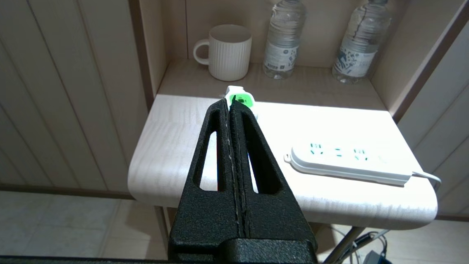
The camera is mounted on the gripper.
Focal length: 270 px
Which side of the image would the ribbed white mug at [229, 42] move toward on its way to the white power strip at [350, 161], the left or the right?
right

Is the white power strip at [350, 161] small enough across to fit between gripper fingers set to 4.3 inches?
yes

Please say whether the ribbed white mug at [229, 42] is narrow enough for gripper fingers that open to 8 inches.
yes

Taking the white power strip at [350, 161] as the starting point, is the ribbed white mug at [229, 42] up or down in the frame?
up

